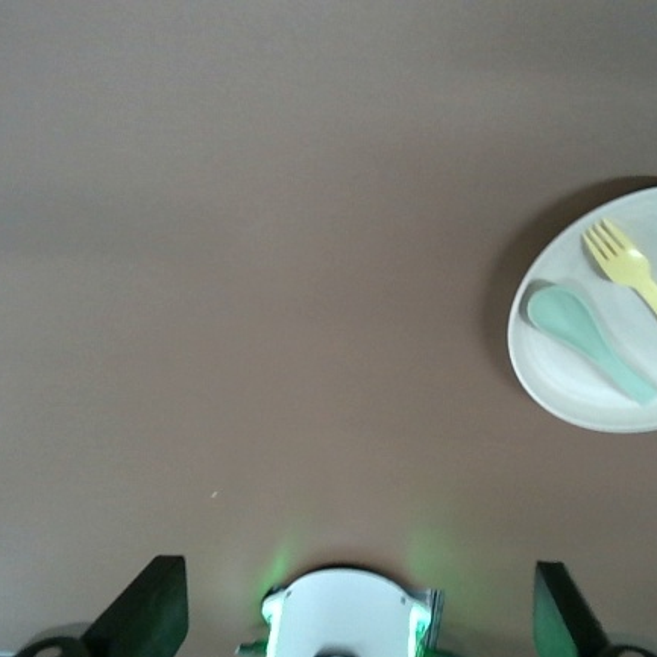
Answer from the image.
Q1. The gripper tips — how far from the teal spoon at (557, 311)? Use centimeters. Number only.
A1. 30.4

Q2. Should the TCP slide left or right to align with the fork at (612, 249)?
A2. right

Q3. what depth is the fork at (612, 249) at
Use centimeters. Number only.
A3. 39.7

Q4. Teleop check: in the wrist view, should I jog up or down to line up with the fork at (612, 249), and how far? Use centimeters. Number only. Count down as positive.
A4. -12.3

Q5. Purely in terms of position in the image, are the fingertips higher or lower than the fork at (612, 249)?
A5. lower

